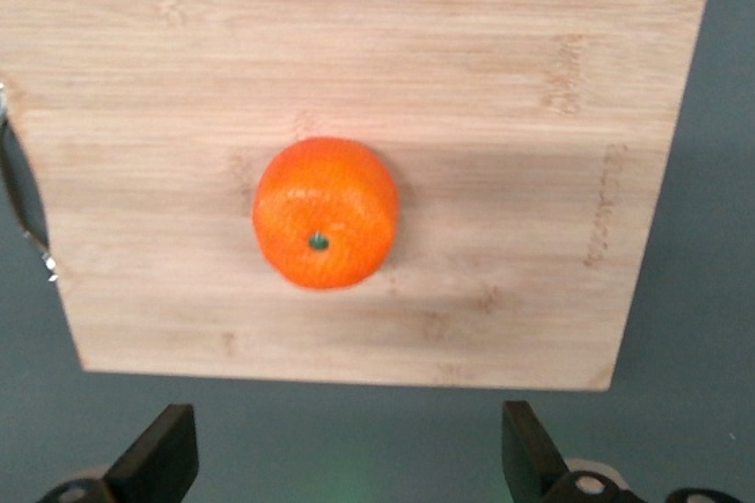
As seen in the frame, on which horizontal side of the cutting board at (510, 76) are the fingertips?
Left
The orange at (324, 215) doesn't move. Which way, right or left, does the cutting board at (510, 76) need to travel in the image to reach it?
Left
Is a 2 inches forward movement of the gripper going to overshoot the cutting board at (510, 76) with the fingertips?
No
